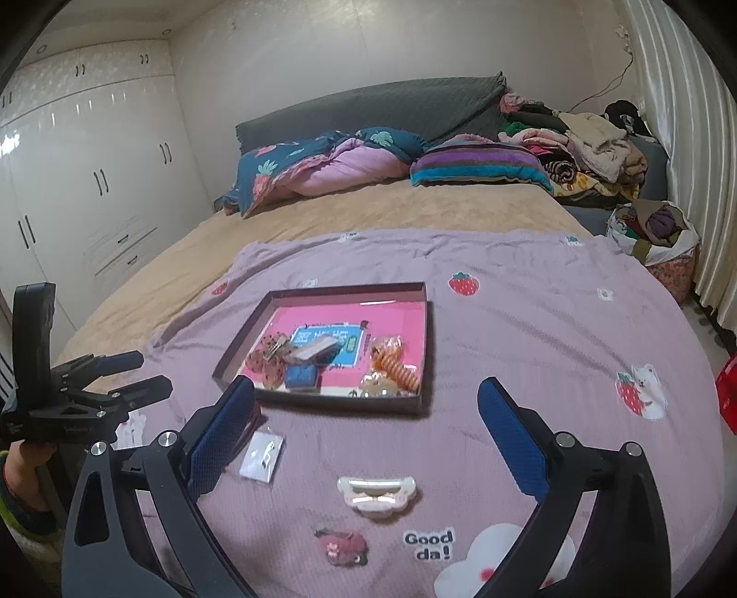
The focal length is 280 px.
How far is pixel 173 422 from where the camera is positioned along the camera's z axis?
1.112ft

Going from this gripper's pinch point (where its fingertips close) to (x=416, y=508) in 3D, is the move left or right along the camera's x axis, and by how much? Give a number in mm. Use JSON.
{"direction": "right", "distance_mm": 48}

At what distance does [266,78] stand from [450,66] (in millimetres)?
1536

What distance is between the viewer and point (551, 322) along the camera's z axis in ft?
1.198

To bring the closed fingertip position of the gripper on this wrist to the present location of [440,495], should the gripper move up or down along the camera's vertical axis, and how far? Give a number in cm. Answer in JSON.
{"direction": "down", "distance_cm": 15.3}

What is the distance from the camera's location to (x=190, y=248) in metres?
1.172

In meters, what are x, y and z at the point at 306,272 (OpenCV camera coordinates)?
(-0.137, -0.070, 0.638)

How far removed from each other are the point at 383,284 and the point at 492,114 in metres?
1.848

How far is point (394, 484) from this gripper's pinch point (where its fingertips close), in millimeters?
169

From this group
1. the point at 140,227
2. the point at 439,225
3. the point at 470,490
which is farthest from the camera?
the point at 140,227

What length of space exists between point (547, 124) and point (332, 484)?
1938 millimetres

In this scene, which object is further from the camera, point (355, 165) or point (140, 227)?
point (140, 227)

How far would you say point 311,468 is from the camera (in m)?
0.272

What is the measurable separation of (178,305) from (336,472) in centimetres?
68.9

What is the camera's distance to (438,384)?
0.340 meters

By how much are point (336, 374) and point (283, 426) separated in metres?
0.106

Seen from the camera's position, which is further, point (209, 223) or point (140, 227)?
point (140, 227)

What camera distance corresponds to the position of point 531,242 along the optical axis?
1.890 ft

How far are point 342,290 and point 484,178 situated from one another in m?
0.899

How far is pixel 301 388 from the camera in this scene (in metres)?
0.365

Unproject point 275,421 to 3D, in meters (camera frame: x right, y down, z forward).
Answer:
(-0.118, 0.155, 0.333)

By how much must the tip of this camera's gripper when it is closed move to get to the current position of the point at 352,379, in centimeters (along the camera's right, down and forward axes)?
(-2.0, 6.9, 24.7)

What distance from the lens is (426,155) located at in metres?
1.143

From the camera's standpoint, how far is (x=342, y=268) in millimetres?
626

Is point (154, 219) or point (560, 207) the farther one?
point (154, 219)

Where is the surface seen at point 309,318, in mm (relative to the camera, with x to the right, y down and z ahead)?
(-102, 29, 506)

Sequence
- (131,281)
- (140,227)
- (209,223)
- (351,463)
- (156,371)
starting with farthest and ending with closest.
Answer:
(140,227) > (209,223) > (131,281) > (156,371) > (351,463)
